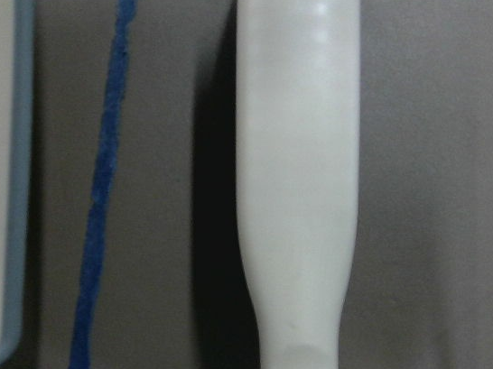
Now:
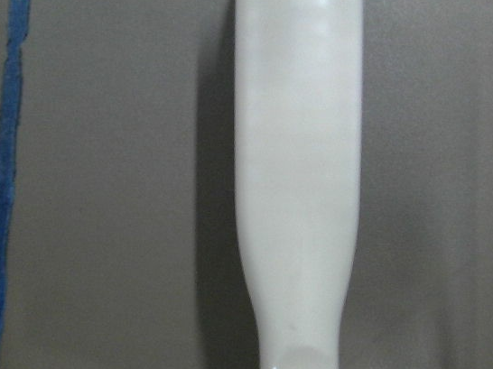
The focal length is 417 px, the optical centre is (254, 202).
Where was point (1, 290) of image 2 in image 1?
[99, 256]
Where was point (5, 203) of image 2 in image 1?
[107, 172]
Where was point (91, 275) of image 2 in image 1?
[186, 245]
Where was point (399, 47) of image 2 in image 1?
[492, 38]
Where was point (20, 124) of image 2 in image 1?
[125, 98]
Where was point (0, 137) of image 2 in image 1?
[105, 110]
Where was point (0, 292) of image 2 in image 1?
[98, 258]
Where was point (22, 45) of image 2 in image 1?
[128, 26]
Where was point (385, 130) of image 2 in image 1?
[476, 116]
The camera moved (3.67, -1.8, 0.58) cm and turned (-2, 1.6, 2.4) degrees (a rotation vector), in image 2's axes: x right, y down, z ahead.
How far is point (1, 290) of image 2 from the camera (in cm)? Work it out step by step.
Same point in image 1: (99, 256)
Lens distortion: small
With the camera's turn undone = (99, 256) rotated by (2, -1.6, -2.4) degrees = (88, 248)
Shift in x = 88 - 1 = 87 px
Pixels from centre = 88 - 254 = -166 px
Depth = (focal length · move right - pixels from centre · move ahead) / shift = (417 · 3.67 - (-166) · 0.58) / 87 = (1530.39 - (-96.28)) / 87 = 1626.67 / 87 = 18.7 cm
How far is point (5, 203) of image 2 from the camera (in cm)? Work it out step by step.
Same point in image 1: (107, 172)
Lens distortion: small
With the camera's turn undone = (107, 172) rotated by (2, -1.6, -2.4) degrees = (92, 163)
Shift in x = 92 - 5 = 87 px
Pixels from centre = 92 - 254 = -162 px
Depth = (focal length · move right - pixels from centre · move ahead) / shift = (417 · 3.67 - (-162) · 0.58) / 87 = (1530.39 - (-93.96)) / 87 = 1624.35 / 87 = 18.7 cm
